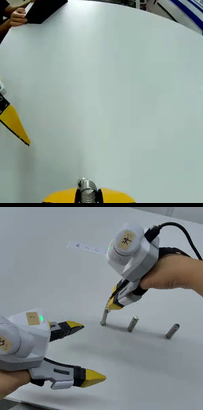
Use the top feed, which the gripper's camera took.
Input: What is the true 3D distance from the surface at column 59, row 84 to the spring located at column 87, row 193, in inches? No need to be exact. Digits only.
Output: 8
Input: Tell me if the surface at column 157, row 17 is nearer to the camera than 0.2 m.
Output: no
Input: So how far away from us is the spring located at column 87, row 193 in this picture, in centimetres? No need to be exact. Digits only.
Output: 10
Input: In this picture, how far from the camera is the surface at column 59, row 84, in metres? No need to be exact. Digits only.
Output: 0.26
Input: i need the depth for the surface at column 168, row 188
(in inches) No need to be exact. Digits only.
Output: 8
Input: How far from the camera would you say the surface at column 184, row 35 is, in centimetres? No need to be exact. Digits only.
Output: 53
